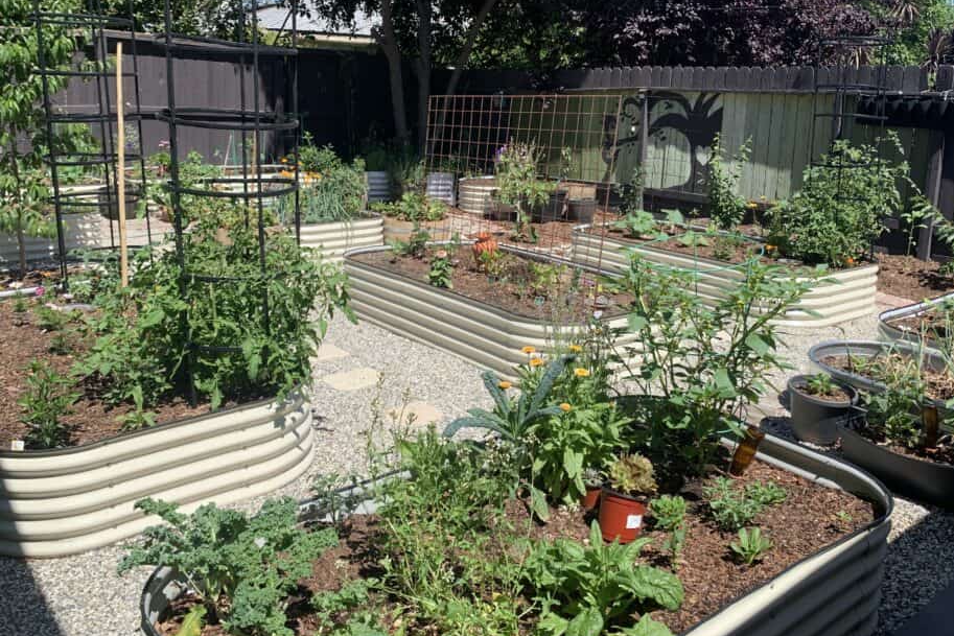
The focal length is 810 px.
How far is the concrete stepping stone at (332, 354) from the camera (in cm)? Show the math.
Endpoints: (316, 356), (349, 354)
Real size ≈ 24.1 cm
Apparent size = √((349 − 316)² + (356 − 354)²) = 33 px
Distance = focal length × real size / apparent size = 810 × 24.1 / 33 = 591.5 cm
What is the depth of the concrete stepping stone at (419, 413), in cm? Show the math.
Endpoints: (389, 412), (442, 415)
Real size ≈ 31.5 cm
Apparent size = √((442 − 389)² + (415 − 412)²) = 53 px
Distance = focal length × real size / apparent size = 810 × 31.5 / 53 = 481.4 cm
